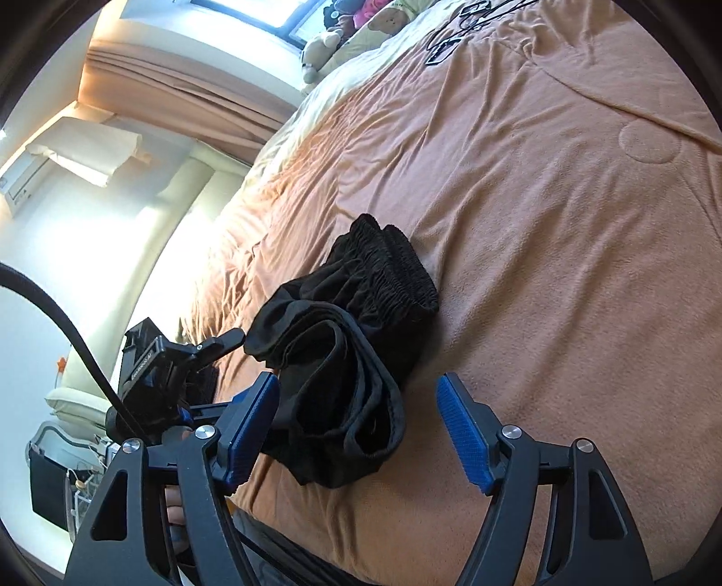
Comparing the spot at [266, 496] and the spot at [180, 294], the more distant object is the spot at [180, 294].
Weighing the spot at [258, 486] against the spot at [417, 293] for camera distance, the nearer is the spot at [417, 293].
Out of the spot at [468, 144] and the spot at [544, 285], the one further from the camera is the spot at [468, 144].
Between the spot at [266, 496] and the spot at [180, 294], the distance is 0.989 m.
